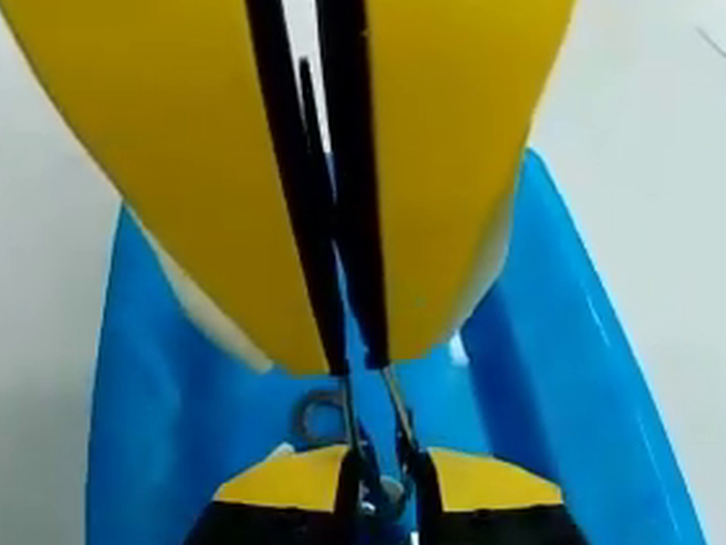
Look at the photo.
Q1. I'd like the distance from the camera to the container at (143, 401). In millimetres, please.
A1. 130 millimetres

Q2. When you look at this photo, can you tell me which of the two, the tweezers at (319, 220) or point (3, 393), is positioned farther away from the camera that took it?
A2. point (3, 393)

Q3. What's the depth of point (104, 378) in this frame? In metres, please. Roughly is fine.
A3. 0.11 metres

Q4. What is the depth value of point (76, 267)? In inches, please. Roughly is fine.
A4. 8 inches

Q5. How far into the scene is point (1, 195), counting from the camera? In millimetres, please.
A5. 216 millimetres

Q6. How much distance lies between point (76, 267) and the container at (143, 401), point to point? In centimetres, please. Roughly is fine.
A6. 9 centimetres

